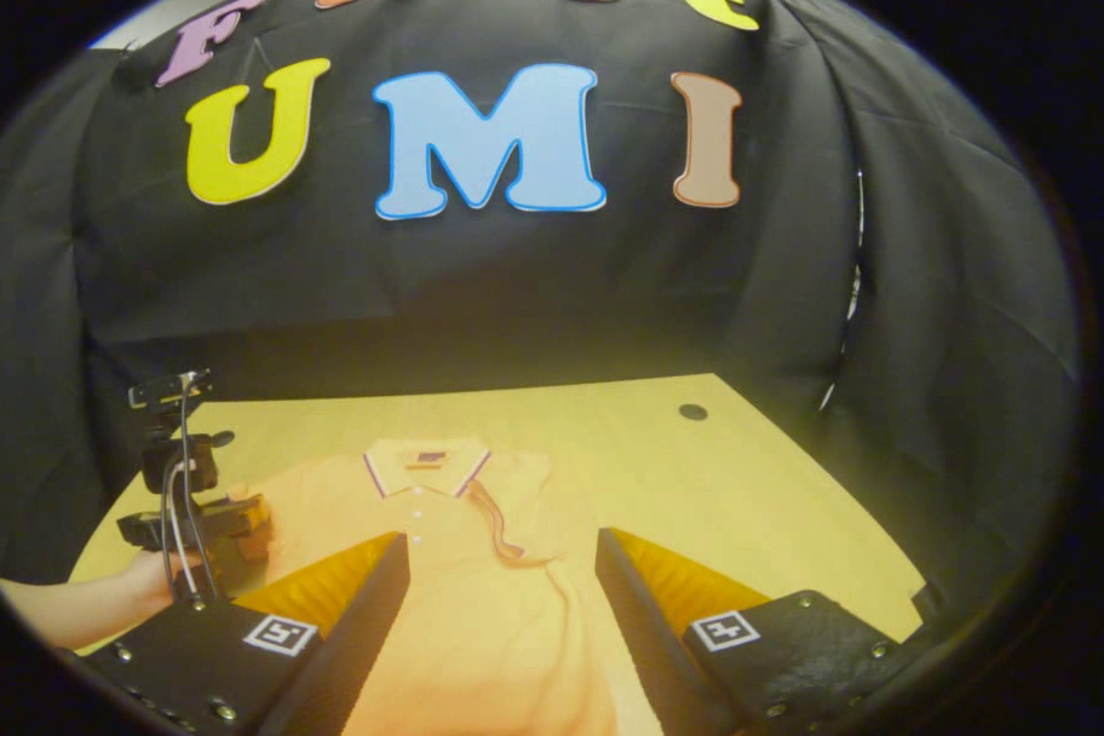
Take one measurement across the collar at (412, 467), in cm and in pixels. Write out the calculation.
True size ≈ 15.4 cm
Opposite edges: (368, 469), (482, 466)
Size in pixels = √((482 − 368)² + (469 − 466)²) = 114 px
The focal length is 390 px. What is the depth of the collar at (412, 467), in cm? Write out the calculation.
Depth = focal length × true size / size in pixels = 390 × 15.4 / 114 = 52.7 cm
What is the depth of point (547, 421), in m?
0.601
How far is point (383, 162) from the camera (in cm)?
48.7
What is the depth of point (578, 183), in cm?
51.1
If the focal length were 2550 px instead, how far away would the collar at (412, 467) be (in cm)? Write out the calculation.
Depth = focal length × true size / size in pixels = 2550 × 15.4 / 114 = 344.5 cm
